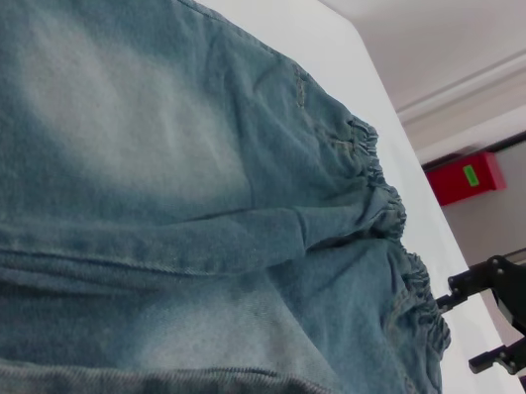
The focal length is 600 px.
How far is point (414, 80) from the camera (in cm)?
126.4
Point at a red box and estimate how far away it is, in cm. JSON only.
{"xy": [465, 179], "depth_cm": 249.9}
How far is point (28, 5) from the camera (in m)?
0.290
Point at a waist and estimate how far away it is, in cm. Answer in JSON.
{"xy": [387, 216], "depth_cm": 49.7}
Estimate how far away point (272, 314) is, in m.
0.331
